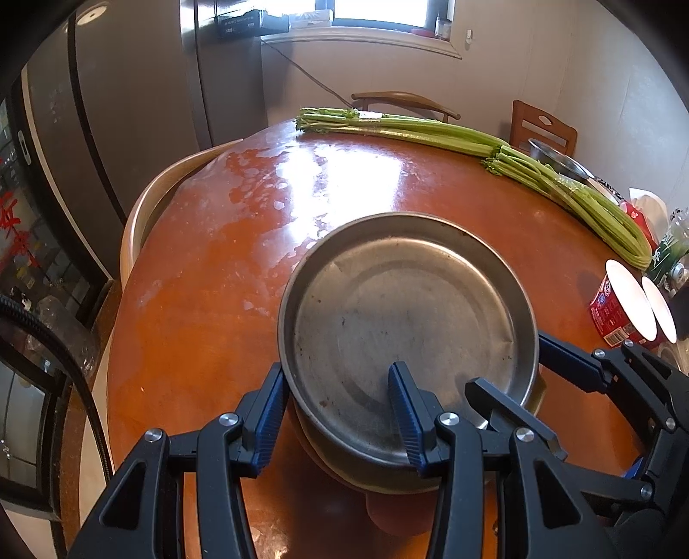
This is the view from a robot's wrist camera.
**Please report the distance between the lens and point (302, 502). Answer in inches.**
5 inches.

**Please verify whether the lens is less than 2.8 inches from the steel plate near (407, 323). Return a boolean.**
False

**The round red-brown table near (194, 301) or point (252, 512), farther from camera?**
The round red-brown table near (194, 301).

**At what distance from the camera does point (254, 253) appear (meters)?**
0.22 meters.

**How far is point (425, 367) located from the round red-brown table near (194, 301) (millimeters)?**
176 millimeters.

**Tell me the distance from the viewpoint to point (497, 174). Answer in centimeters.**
37 centimeters.

